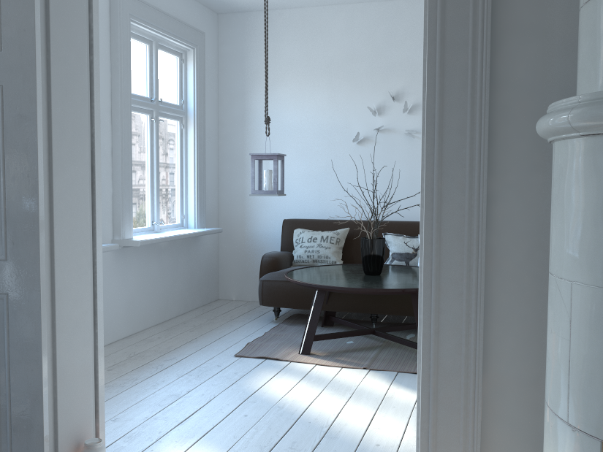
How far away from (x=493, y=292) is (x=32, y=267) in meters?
1.53

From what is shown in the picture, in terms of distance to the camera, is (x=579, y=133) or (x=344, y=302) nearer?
(x=579, y=133)

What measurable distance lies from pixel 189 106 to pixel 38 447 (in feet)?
13.0

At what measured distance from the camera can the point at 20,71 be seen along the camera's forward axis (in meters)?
2.19

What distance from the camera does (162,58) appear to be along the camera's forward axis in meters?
5.46

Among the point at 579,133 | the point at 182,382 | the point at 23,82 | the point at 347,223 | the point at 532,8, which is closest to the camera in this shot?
the point at 579,133

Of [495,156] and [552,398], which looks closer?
[552,398]

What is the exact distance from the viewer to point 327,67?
238 inches

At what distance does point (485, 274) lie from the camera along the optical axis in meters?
1.89

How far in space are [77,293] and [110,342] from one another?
2381 mm

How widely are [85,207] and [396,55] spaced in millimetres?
4050

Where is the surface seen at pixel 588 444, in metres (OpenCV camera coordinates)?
(0.60, 0.46, 1.37)

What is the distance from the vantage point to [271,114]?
6.22 metres

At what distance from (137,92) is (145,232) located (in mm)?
1108

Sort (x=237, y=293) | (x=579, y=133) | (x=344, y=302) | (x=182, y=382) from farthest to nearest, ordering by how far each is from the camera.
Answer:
(x=237, y=293) > (x=344, y=302) > (x=182, y=382) > (x=579, y=133)

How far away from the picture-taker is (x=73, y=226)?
94.5 inches

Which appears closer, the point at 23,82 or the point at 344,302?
the point at 23,82

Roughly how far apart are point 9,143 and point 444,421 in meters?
1.68

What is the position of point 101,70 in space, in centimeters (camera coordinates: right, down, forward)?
(-139, -108, 449)

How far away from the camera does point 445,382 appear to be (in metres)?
1.89

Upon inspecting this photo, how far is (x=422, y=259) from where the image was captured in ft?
6.32

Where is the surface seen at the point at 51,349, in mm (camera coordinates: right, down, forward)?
(-897, 443, 2318)

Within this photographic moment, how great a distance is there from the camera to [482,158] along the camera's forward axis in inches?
71.5
